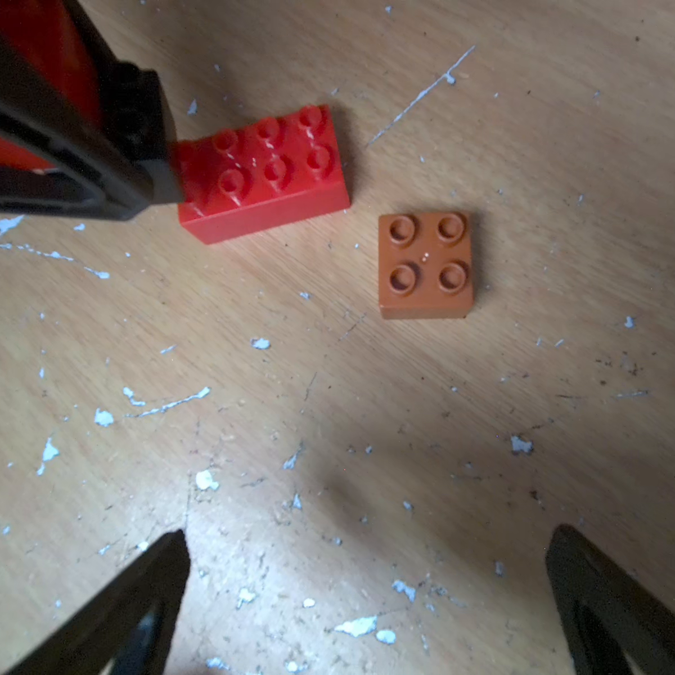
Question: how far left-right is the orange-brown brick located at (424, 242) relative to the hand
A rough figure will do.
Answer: My estimate is 2 cm right.

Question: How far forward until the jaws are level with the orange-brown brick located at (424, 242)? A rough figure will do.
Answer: Around 7 cm to go.

